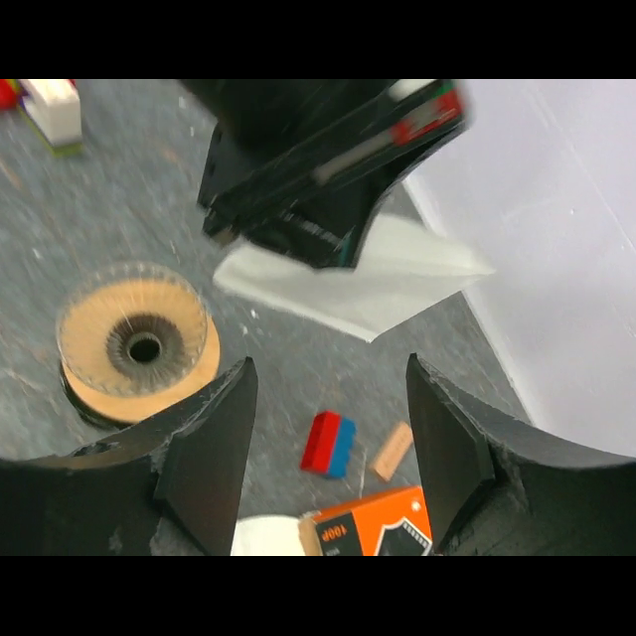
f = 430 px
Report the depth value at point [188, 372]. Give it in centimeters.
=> roughly 36.1 centimetres
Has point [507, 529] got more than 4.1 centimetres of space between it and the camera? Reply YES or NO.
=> YES
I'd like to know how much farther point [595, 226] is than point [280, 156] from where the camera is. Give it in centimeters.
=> roughly 40.1 centimetres
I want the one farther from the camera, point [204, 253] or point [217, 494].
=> point [204, 253]
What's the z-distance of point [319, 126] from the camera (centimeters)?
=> roughly 12.8 centimetres
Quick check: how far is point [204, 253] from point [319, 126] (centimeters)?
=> roughly 41.3 centimetres
